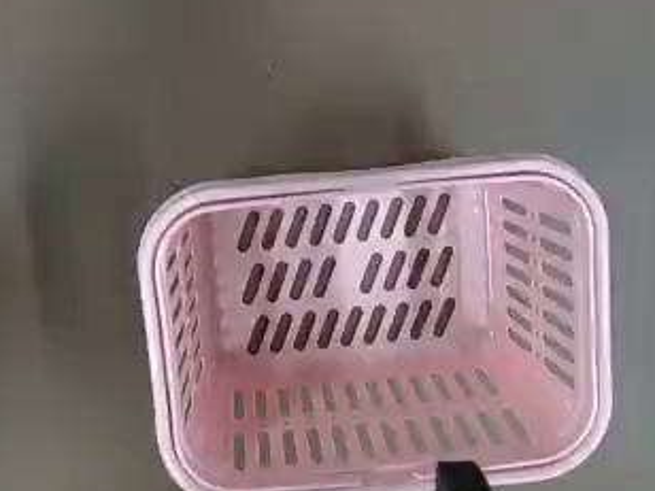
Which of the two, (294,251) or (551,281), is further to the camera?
(294,251)

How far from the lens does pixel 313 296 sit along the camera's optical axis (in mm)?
645

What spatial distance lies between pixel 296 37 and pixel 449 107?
0.126m

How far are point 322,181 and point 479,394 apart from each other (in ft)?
0.742

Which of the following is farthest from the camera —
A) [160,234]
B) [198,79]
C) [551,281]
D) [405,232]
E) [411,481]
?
[405,232]

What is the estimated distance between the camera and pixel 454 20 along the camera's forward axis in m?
0.609

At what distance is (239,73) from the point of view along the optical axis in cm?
60.1

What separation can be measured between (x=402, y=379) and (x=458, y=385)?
0.041 m

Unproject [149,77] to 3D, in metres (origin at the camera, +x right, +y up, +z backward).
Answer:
(-0.132, 0.125, -0.595)

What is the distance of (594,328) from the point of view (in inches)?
20.39

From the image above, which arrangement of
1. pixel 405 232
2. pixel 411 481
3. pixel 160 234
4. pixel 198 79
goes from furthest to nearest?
pixel 405 232
pixel 198 79
pixel 411 481
pixel 160 234

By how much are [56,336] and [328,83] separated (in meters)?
0.286

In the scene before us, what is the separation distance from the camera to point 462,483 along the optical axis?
133 mm

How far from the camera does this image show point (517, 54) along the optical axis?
619 mm

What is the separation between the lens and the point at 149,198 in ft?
2.016

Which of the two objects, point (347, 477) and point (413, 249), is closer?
point (347, 477)

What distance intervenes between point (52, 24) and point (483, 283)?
382mm

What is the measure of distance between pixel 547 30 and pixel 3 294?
1.503 ft

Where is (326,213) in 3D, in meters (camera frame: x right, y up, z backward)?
(-0.002, 0.025, -0.632)

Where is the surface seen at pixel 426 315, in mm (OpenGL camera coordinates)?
(76, -53, -658)

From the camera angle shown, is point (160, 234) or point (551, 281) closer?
point (160, 234)

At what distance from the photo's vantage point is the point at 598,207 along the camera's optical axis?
0.500 metres

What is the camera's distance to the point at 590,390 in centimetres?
53.0
